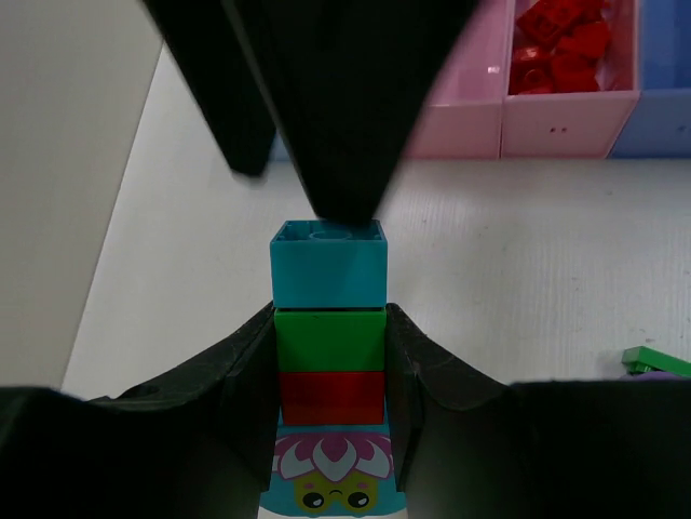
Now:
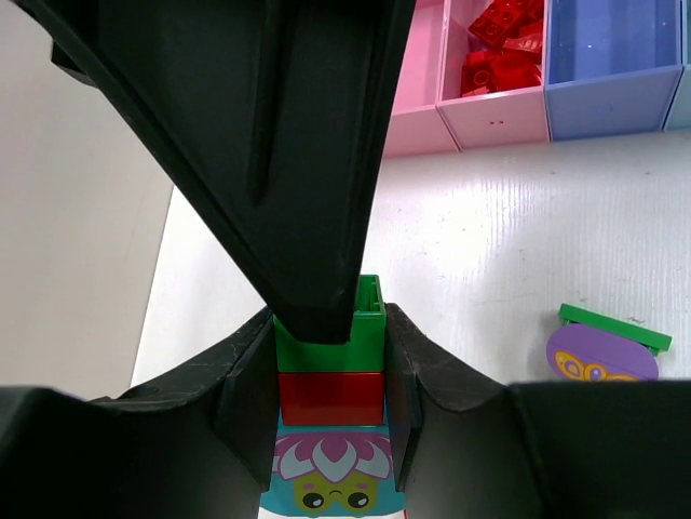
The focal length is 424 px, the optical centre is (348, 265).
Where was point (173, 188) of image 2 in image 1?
[127, 170]
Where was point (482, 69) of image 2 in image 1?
[535, 68]
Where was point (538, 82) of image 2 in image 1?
[600, 89]
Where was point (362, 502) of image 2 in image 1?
moved
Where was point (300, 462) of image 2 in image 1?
moved
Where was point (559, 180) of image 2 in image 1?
[618, 202]
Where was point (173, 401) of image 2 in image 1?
on the gripper
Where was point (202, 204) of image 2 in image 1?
moved
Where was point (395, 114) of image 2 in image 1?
[447, 104]
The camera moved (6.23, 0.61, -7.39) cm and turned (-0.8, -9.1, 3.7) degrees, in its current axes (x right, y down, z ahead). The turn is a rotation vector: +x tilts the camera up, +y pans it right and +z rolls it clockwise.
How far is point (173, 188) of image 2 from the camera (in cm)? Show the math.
In image 1: (127, 170)
Lens distortion: small
Without the rotation = (127, 170) rotated by (0.8, 9.1, -3.7) degrees = (201, 182)
Shift in x = 201 - 173 = 28 px
Pixels from centre = 201 - 348 = -147 px
Depth = (focal length · move right - pixels from centre · move ahead) / shift = (424 · 6.23 - (-147) · (-7.39)) / 28 = (2641.52 - 1086.33) / 28 = 1555.19 / 28 = 55.5 cm
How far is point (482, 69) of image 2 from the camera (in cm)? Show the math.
In image 1: (535, 68)
Lens distortion: small
Without the rotation = (535, 68) rotated by (0.8, 9.1, -3.7) degrees = (609, 28)
Shift in x = 609 - 482 = 127 px
Pixels from centre = 609 - 348 = 261 px
Depth = (focal length · move right - pixels from centre · move ahead) / shift = (424 · 6.23 - 261 · (-7.39)) / 127 = (2641.52 - (-1928.79)) / 127 = 4570.31 / 127 = 36.0 cm
